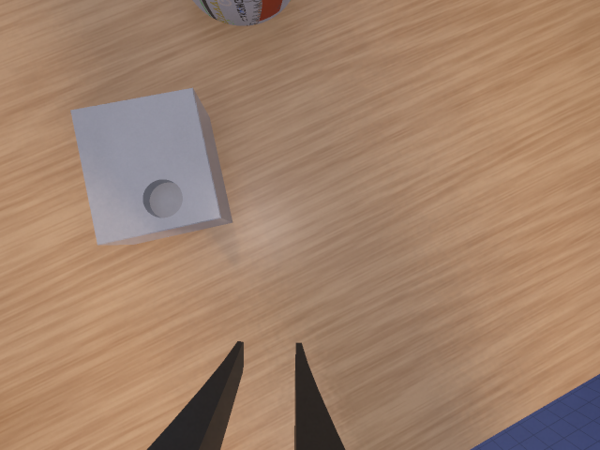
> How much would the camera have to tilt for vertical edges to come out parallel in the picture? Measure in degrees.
85
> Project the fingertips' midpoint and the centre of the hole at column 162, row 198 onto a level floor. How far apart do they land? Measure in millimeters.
94
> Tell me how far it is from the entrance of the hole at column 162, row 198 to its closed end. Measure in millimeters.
8
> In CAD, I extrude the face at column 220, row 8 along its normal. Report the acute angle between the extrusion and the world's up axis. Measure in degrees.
81
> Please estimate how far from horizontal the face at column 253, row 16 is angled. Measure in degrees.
78
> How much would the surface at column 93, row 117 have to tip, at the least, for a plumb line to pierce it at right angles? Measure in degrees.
0
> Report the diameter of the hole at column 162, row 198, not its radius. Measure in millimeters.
20
